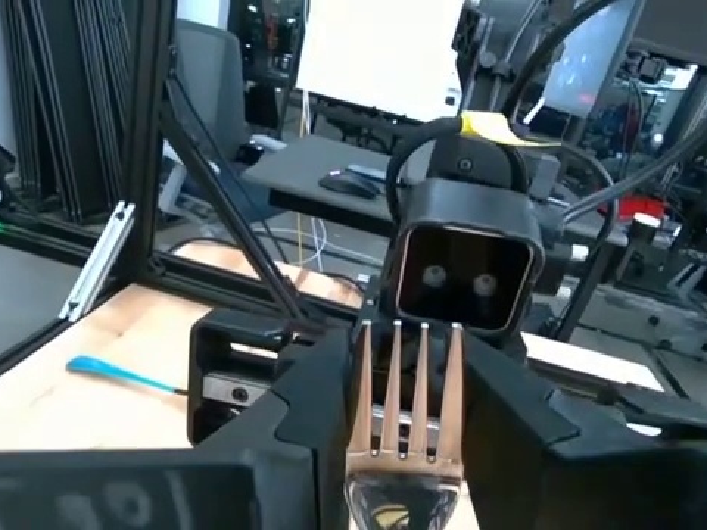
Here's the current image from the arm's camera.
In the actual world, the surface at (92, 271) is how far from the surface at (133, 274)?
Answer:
7.9cm.
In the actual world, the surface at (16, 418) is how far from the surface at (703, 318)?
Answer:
354.5cm.
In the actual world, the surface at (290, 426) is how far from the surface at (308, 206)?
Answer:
93.6cm.
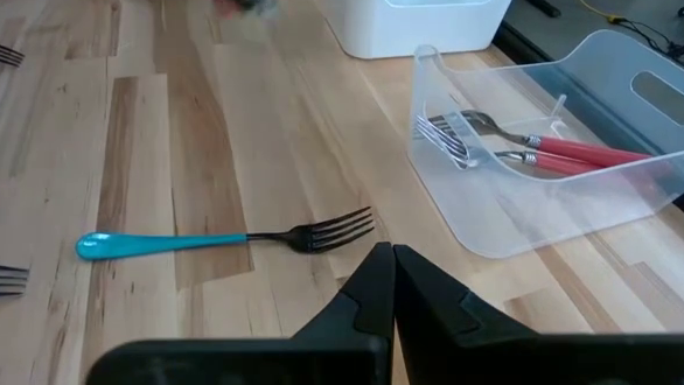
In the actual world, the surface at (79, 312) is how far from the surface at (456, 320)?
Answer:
21.8cm.
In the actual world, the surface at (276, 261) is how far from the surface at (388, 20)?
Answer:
26.3cm.
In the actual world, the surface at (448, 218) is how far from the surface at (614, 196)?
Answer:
10.2cm.
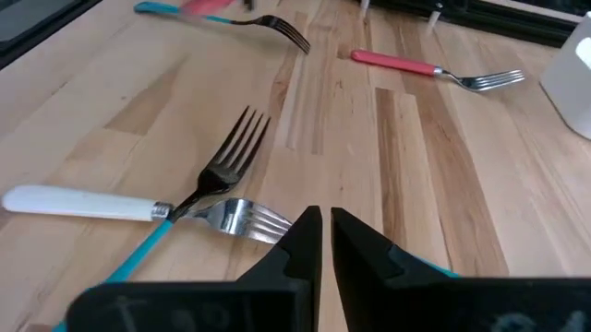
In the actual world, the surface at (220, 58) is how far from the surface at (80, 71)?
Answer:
12.1cm.
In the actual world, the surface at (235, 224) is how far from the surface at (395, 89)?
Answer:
23.2cm.
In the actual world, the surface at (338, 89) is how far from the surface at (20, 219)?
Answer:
26.2cm.
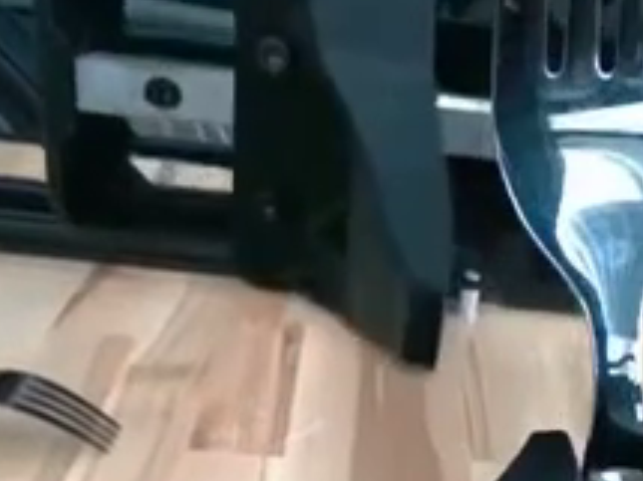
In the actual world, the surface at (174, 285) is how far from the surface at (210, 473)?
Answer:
18.8cm.
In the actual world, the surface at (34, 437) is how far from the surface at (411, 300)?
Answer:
39.5cm.
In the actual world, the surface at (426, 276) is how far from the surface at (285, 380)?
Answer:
42.2cm.
